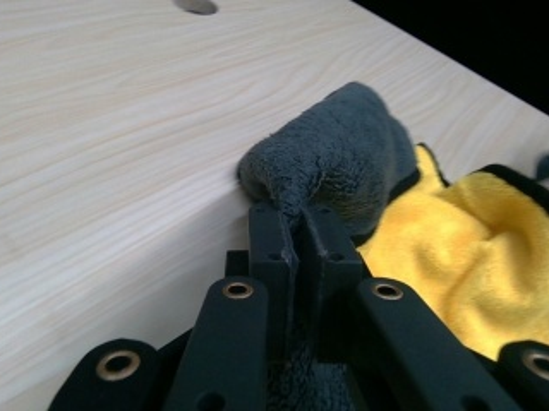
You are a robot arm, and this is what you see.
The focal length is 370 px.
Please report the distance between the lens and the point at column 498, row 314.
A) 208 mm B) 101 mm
A
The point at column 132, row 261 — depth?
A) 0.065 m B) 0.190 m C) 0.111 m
B
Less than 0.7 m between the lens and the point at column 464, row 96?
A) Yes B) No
A
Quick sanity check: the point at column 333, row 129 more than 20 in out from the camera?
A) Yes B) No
B
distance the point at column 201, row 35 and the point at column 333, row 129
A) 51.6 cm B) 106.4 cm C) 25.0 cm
C
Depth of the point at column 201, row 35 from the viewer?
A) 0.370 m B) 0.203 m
A
